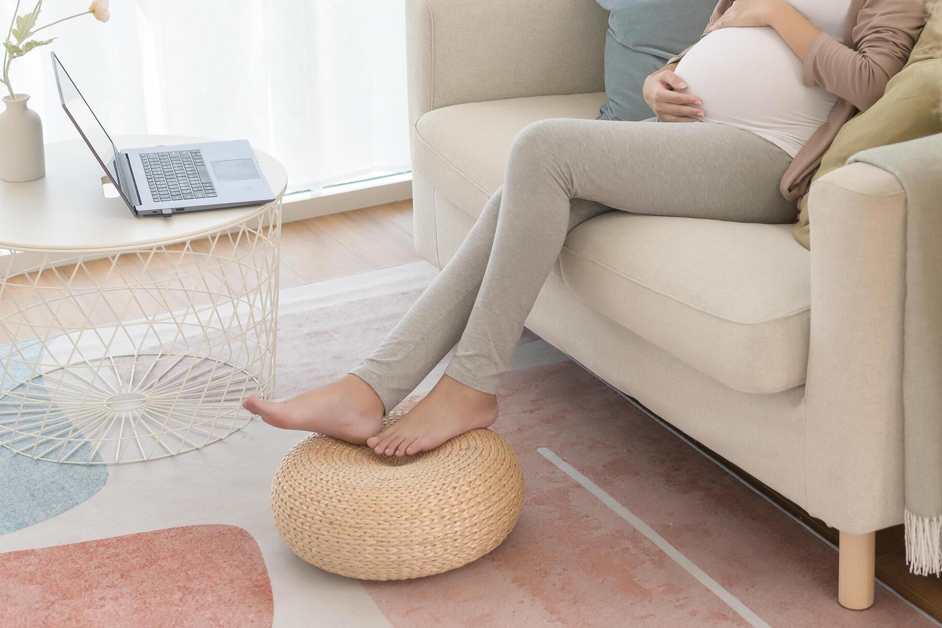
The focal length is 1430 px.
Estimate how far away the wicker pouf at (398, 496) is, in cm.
208.0
